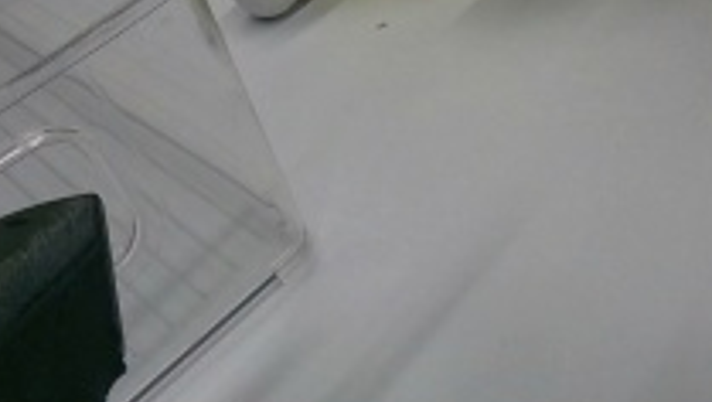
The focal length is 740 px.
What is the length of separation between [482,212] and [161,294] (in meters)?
0.081

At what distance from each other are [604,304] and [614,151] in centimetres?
4.8

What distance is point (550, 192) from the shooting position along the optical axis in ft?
0.592

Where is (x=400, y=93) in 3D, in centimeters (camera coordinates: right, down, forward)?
(1.3, -3.2, 22.3)

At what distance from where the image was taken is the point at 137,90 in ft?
0.433

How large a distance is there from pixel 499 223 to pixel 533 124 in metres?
0.036

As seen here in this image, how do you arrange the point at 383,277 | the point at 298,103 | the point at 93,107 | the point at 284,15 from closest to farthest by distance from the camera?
the point at 93,107, the point at 383,277, the point at 298,103, the point at 284,15

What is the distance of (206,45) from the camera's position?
0.139 m

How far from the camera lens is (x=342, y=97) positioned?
229 millimetres

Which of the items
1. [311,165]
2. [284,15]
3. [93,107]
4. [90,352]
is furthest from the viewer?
[284,15]

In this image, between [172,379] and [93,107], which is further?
[172,379]

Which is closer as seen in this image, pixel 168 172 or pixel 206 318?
pixel 168 172

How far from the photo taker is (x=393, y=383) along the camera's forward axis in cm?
15.3

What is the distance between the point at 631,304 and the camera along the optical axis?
0.499 ft

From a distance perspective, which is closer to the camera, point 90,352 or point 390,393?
point 90,352

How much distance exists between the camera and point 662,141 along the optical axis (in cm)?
18.3

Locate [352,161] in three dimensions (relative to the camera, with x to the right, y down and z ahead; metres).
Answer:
(-0.001, -0.011, 0.207)

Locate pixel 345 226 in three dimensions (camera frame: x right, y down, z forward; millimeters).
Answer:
(-2, 7, 190)

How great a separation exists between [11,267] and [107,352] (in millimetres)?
17

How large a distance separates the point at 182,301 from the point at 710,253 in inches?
4.81

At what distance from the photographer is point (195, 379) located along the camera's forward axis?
0.167 metres

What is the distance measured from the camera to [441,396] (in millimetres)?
148

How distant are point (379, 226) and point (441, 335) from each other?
38mm
